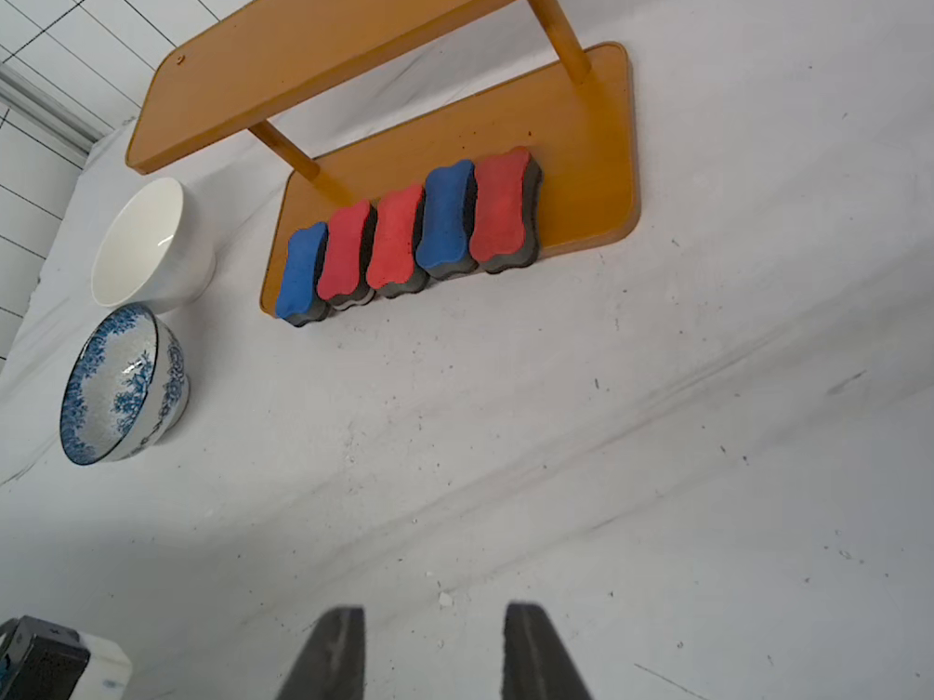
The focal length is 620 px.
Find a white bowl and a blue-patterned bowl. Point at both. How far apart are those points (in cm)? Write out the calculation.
White bowl: pixel (161, 270), depth ≈ 50.5 cm
Blue-patterned bowl: pixel (124, 386), depth ≈ 53.3 cm
Difference across the image ≈ 10.2 cm
Depth difference = 53.3 − 50.5 = 2.8 cm
Distance = √(difference across the image² + depth difference²) = √(10.2² + 2.8²) = 10.6 cm
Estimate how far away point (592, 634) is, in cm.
27.6
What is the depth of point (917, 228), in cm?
27.2
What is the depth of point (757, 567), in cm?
25.2
